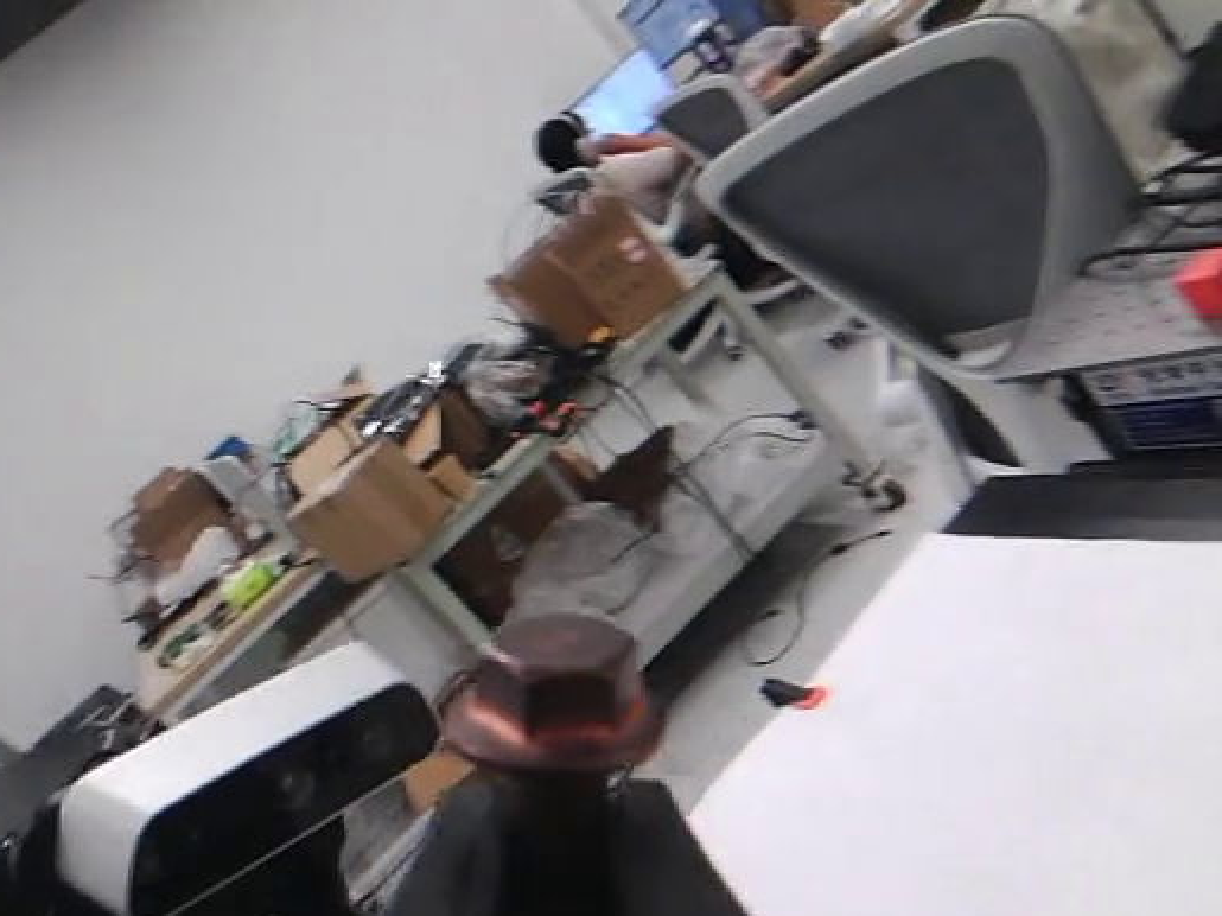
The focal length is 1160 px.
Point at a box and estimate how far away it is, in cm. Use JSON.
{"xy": [378, 509], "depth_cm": 208.1}
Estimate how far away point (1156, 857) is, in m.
0.491
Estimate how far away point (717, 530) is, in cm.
237.6
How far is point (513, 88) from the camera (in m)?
3.545
